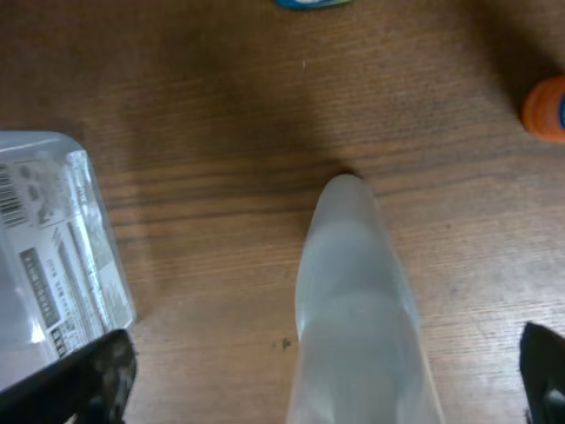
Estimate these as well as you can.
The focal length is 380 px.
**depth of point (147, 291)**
8.5 inches

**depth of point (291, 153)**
7.2 inches

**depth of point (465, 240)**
7.1 inches

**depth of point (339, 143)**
7.0 inches

